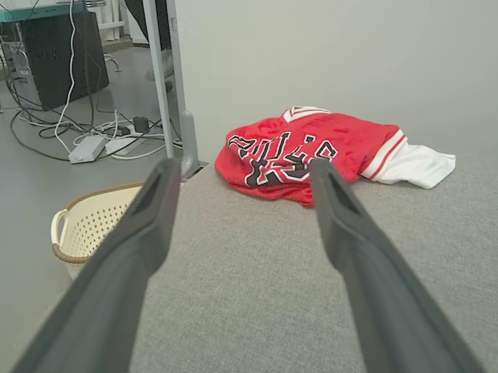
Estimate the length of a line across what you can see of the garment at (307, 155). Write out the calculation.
True size ≈ 25.9 cm
Edges: (225, 141), (440, 180)
Size in the image = √((440 - 225)² + (180 - 141)²) = 219 px
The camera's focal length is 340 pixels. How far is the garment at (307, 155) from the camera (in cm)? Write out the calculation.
Depth = focal length · true size / size in the image = 340 · 25.9 / 219 = 40.2 cm
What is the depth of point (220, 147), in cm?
106.5
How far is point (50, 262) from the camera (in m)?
0.919
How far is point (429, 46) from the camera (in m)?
0.699
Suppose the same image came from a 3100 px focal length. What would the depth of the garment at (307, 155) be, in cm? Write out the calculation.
Depth = focal length · true size / size in the image = 3100 · 25.9 / 219 = 366.6 cm
